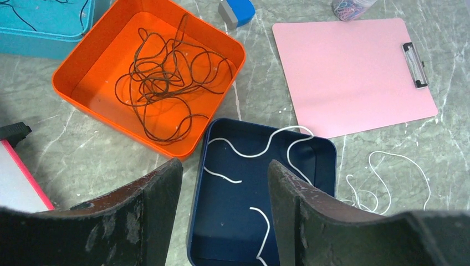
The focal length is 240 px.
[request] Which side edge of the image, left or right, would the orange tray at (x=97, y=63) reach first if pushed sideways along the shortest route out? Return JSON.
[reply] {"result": "left"}
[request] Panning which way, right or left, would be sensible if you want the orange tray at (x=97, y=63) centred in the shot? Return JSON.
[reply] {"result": "left"}
